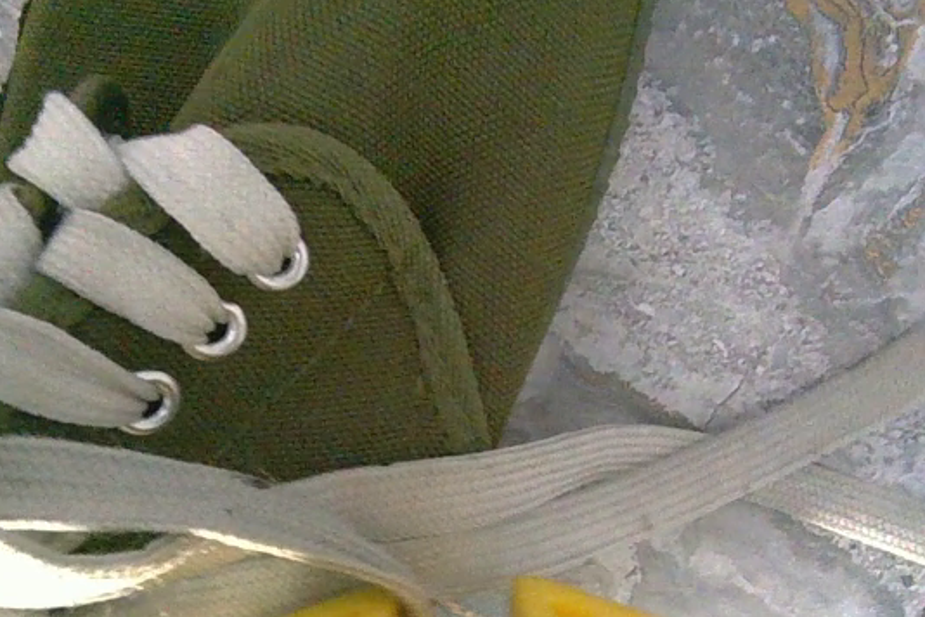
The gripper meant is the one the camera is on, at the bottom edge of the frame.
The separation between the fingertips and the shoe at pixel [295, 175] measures 6.2 cm.
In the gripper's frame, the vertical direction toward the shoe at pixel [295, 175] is up.
